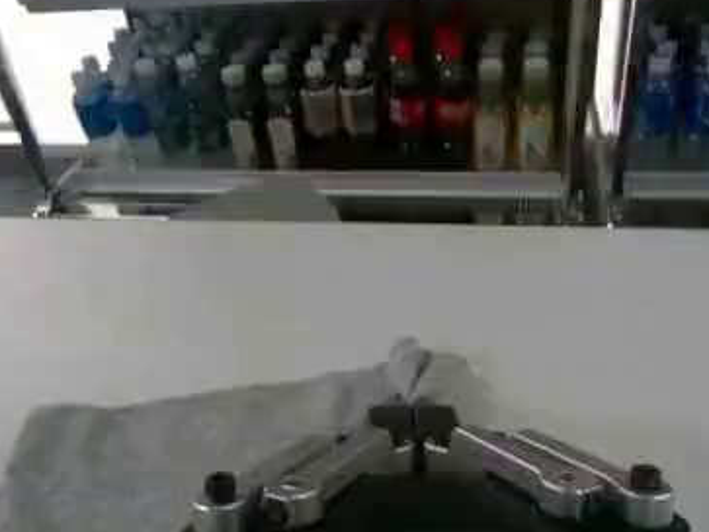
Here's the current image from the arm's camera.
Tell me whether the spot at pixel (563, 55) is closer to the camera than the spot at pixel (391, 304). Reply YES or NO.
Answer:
NO
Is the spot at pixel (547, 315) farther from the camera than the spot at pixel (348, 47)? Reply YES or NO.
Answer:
NO
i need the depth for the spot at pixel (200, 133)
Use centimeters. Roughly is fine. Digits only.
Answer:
118
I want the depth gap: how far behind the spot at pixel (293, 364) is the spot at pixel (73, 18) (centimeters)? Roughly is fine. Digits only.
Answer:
154
